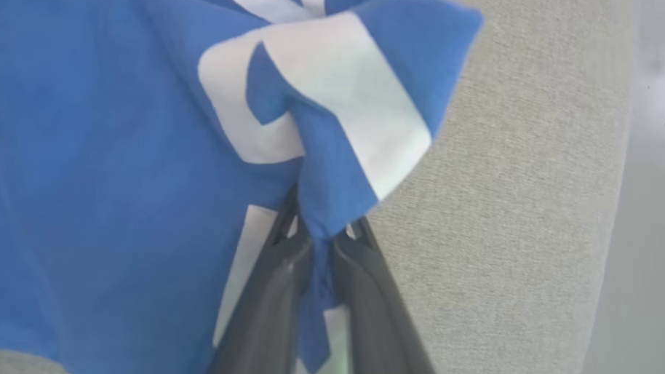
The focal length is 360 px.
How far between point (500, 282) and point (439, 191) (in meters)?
0.073

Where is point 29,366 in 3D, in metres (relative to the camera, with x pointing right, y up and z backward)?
(-0.139, -0.083, -0.157)

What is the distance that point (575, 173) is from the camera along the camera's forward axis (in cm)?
24.7

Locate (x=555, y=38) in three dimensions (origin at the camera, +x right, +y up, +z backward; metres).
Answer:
(0.146, 0.097, -0.233)

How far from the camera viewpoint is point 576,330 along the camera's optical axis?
0.855 ft

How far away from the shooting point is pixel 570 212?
24.8 cm

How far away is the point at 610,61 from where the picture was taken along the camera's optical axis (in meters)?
0.255

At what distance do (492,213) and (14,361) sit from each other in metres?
0.259

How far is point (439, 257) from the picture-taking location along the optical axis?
0.212 metres

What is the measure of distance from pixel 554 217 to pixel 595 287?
0.058m

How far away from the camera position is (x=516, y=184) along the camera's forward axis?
0.228 metres

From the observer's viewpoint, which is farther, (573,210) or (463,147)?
(573,210)

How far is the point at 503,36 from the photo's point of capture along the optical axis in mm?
217

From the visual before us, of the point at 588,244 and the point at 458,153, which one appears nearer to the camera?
the point at 458,153

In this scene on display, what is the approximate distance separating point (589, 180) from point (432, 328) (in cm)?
15.0

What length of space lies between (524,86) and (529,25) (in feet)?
0.129

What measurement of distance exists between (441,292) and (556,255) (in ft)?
0.301

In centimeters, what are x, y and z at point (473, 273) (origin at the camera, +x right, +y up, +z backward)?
(8.3, -5.1, -22.2)

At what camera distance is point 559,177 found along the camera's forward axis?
0.794 ft

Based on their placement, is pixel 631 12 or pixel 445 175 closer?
pixel 445 175

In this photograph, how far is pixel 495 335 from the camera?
234mm
